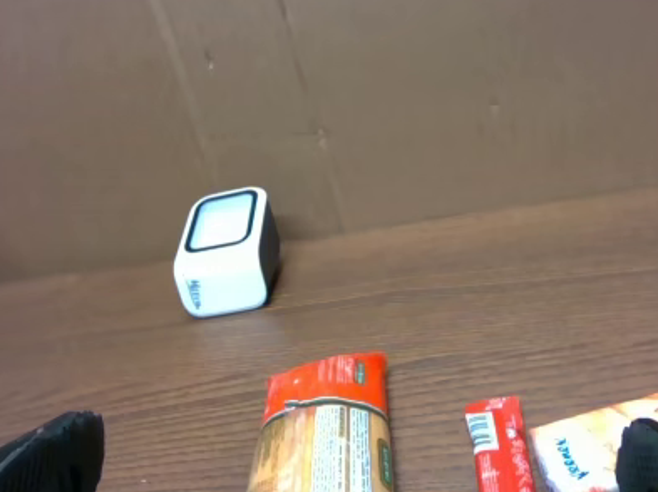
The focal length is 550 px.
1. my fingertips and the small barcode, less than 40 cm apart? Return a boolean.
True
